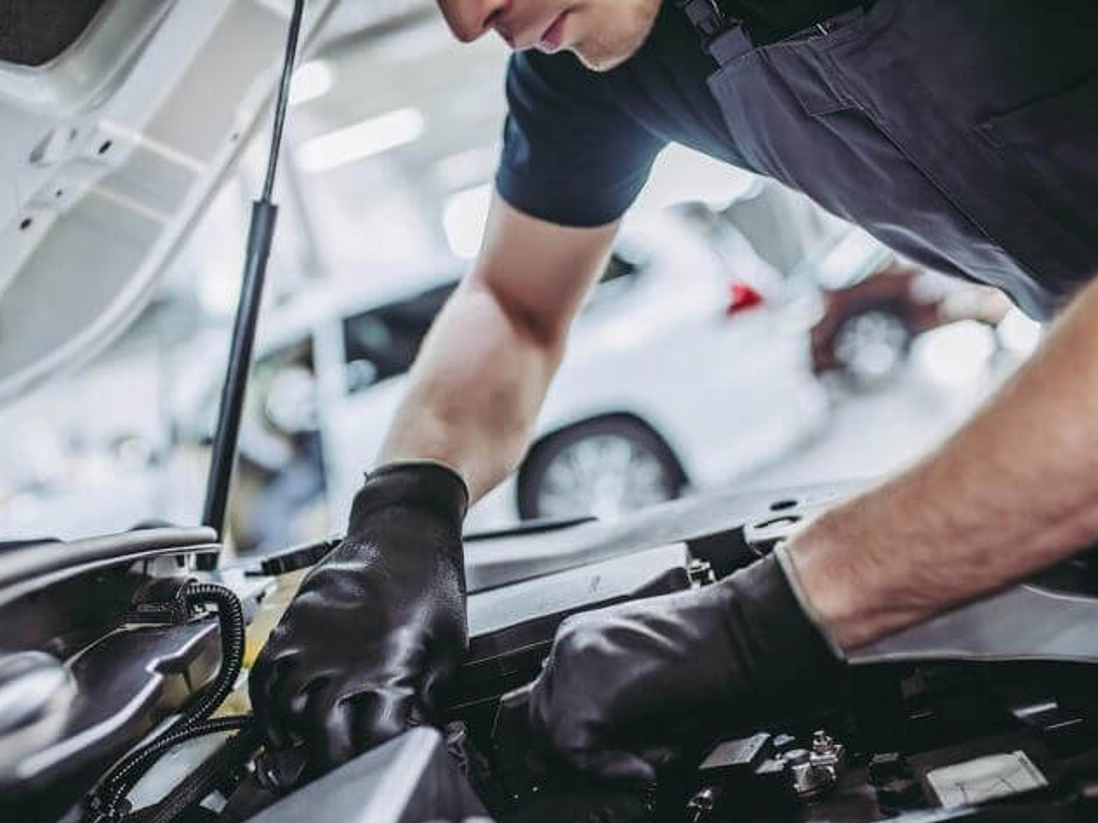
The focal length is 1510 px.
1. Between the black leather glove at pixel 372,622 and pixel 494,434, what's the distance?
The Euclidean distance from the black leather glove at pixel 372,622 to pixel 494,434 measures 12 in.
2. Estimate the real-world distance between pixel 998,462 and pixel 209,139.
A string stretched from pixel 998,462 to pixel 209,139 would measure 25 in.
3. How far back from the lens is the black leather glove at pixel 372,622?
From the viewpoint of this photo, the black leather glove at pixel 372,622 is 35 in away.
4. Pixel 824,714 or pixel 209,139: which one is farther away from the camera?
Comparing pixel 824,714 with pixel 209,139, the object at greater depth is pixel 209,139.
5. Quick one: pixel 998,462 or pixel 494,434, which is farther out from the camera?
Comparing how far pixel 494,434 and pixel 998,462 are from the camera, the farther is pixel 494,434.
